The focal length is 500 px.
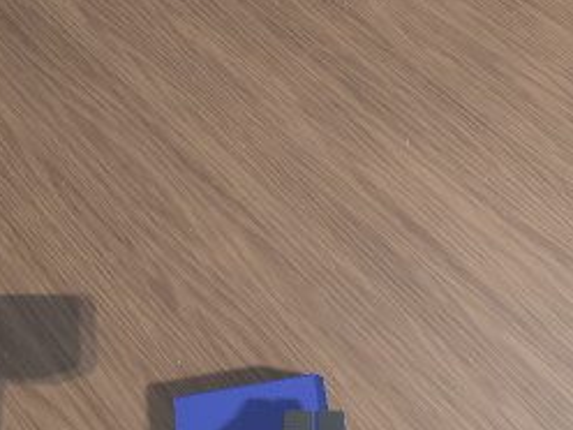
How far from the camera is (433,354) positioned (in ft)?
0.700

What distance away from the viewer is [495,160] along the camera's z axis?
240mm

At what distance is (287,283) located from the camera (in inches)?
9.21

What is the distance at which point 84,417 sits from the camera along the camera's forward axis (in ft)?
0.741

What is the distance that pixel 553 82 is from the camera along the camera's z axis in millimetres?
250

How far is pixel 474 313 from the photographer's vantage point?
0.217 meters

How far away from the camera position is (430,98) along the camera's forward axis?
0.841ft

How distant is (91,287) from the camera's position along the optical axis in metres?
0.247
